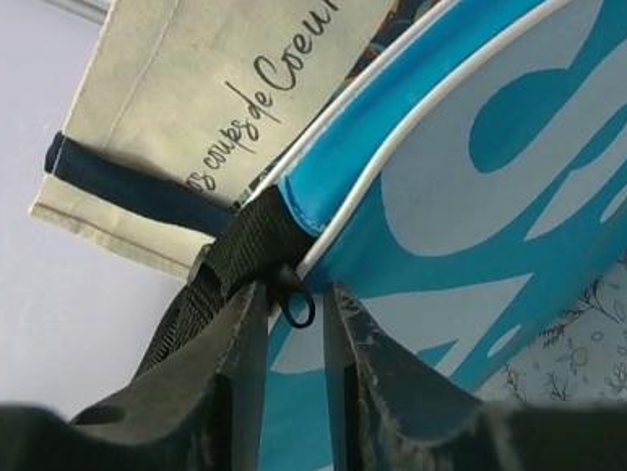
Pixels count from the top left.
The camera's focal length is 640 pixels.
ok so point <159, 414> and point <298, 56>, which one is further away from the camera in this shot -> Point <298, 56> is further.
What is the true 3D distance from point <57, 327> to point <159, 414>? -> Just about 100.1 cm.
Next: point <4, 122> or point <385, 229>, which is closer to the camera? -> That's point <385, 229>.
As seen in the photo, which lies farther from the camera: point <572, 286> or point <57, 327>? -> Point <57, 327> is farther.
